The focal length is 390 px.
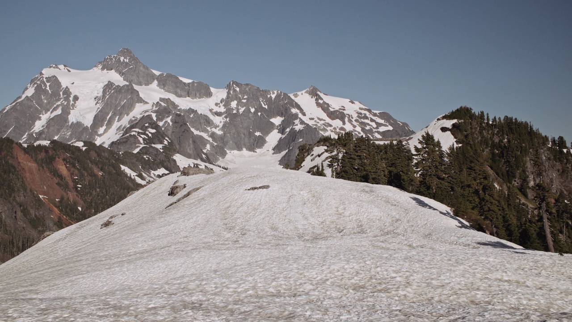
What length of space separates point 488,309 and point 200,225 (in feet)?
120

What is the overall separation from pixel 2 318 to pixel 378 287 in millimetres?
17797

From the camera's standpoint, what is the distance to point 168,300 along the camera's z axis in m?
19.6

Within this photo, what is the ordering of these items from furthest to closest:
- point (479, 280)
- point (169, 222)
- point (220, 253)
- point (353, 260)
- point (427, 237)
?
point (169, 222), point (427, 237), point (220, 253), point (353, 260), point (479, 280)

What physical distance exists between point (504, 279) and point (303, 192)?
37.5m

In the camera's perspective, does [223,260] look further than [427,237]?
No

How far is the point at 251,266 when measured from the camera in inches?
1086

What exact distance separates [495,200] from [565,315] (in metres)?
55.9

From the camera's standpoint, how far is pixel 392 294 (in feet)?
67.0

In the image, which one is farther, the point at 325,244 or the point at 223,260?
the point at 325,244

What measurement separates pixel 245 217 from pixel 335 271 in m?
26.9

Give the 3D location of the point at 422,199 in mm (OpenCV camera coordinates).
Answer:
(21772, 6093, 61656)

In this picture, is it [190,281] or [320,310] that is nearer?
[320,310]

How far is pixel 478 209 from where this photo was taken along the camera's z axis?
215ft

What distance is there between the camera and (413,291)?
20.8 metres

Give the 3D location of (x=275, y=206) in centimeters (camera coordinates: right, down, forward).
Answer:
(-152, 630, 5369)

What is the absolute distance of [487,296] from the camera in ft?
65.5

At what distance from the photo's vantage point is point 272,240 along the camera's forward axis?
4000 centimetres

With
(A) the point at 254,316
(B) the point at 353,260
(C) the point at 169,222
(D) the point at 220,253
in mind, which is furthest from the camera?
(C) the point at 169,222

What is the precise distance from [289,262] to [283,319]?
11237mm

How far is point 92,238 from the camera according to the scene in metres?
56.6

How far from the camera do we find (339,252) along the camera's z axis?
30922mm

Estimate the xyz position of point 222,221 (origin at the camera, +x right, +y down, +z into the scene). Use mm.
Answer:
(-8035, 7637, 49125)
